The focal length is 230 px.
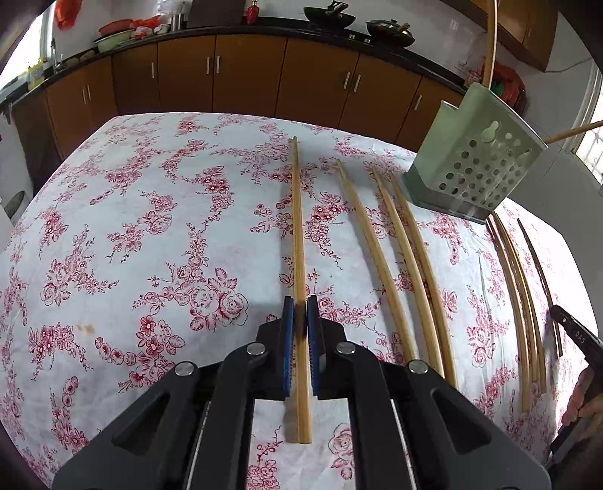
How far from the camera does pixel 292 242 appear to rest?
158 millimetres

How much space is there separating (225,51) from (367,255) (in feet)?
4.248

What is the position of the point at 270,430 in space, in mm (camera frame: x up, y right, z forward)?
(-90, -15, 86)

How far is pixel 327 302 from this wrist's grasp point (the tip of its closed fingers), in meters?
0.017

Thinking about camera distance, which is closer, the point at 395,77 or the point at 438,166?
the point at 438,166

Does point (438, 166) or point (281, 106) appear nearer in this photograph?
point (438, 166)

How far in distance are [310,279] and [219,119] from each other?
231 mm

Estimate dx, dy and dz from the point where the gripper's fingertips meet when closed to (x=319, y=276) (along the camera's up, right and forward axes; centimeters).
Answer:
(1.5, 1.2, 1.5)

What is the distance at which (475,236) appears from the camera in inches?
8.42

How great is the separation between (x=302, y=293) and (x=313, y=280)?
0.014 m

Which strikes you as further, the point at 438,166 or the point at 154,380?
the point at 438,166

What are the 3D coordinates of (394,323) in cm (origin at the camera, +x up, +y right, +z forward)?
(-5.0, 6.0, 13.4)

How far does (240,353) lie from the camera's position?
0.243 ft

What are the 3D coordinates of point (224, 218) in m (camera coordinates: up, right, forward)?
(0.019, -0.054, 0.159)

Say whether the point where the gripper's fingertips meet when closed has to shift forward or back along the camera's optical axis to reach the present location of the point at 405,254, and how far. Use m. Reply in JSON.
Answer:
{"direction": "forward", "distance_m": 0.038}

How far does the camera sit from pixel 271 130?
243 mm

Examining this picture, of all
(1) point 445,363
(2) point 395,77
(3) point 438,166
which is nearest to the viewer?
(1) point 445,363

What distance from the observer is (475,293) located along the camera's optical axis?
0.161 meters

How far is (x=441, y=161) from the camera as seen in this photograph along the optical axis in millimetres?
178

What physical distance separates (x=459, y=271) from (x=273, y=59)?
1.249 metres

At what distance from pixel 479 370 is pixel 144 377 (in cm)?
22.0

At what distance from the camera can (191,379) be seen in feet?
0.198

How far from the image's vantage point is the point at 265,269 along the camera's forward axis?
141 mm

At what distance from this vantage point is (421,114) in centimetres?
108.9

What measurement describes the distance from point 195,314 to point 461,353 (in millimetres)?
180

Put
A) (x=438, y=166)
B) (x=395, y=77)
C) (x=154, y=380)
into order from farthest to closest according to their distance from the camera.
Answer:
1. (x=395, y=77)
2. (x=438, y=166)
3. (x=154, y=380)

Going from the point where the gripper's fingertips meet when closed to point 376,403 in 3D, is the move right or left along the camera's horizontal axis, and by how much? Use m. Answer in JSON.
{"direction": "right", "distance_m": 0.021}
